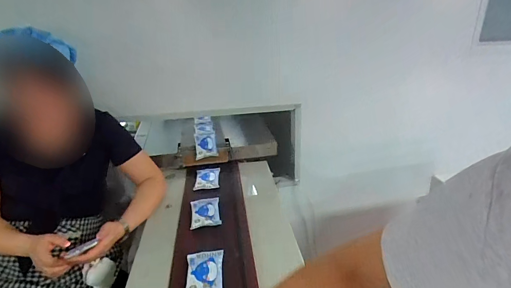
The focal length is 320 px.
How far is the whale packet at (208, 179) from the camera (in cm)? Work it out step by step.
Endpoints: (193, 187), (219, 187)
True span: about 9.4 cm
Span in pixels = 219 - 193 = 26 px
Depth = focal length * true span / span in pixels = 320 * 9.4 / 26 = 115.7 cm
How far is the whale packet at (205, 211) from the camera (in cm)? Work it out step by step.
Endpoints: (205, 198), (205, 226)
True span: about 8.5 cm
Span in pixels = 226 - 198 = 28 px
Depth = focal length * true span / span in pixels = 320 * 8.5 / 28 = 97.1 cm
